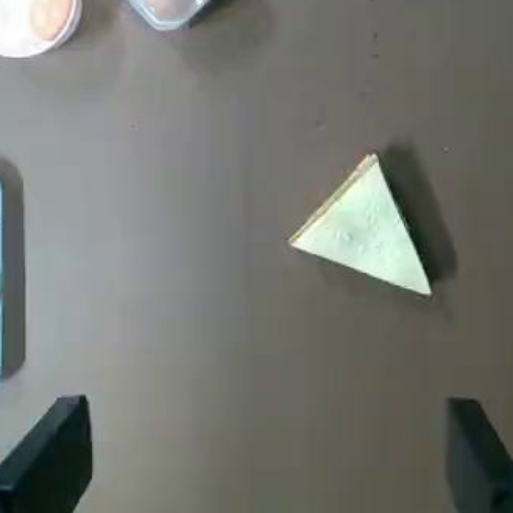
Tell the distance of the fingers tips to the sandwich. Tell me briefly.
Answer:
The gap between the jaw tips and the sandwich is about 42.5 cm.
